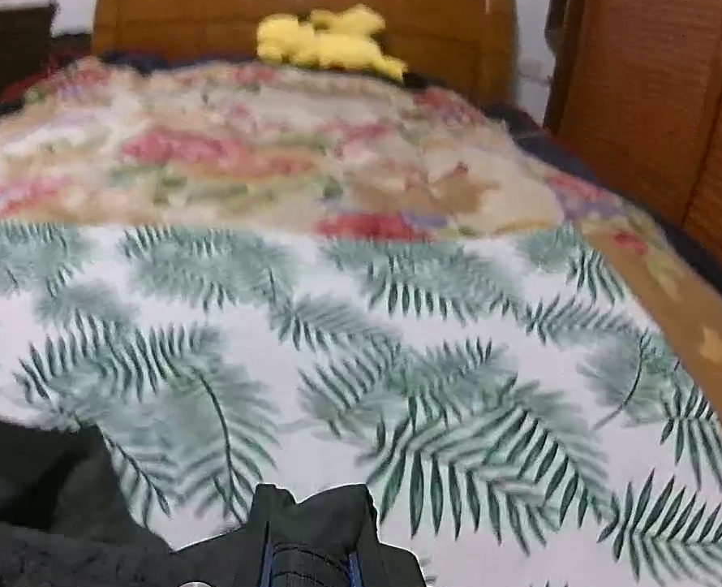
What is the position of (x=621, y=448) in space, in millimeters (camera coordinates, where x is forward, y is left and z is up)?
(277, -169, -91)

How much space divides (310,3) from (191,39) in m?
0.42

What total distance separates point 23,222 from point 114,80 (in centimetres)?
99.2

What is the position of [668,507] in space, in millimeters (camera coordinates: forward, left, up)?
(236, -187, -116)

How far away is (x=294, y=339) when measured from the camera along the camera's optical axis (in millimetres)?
364

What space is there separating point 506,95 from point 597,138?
1.952 feet

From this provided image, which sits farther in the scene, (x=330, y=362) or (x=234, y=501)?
(x=330, y=362)

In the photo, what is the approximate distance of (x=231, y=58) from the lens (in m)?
1.41

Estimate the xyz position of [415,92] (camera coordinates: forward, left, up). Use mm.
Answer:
(1419, -173, 609)

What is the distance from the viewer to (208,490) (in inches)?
9.31

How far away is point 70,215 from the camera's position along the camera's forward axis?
0.52 metres

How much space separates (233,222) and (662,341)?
444mm

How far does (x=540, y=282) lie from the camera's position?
0.45 metres

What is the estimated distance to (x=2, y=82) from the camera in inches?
41.30

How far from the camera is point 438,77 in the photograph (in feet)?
5.21

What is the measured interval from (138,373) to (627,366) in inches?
13.97

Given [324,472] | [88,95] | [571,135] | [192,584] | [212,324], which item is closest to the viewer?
[192,584]

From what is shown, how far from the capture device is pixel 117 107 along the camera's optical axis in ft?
3.54

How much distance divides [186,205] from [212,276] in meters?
0.19

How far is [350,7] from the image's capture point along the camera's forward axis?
149.4 cm

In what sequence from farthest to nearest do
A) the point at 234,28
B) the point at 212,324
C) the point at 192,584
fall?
1. the point at 234,28
2. the point at 212,324
3. the point at 192,584

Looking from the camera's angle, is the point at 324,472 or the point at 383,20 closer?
the point at 324,472
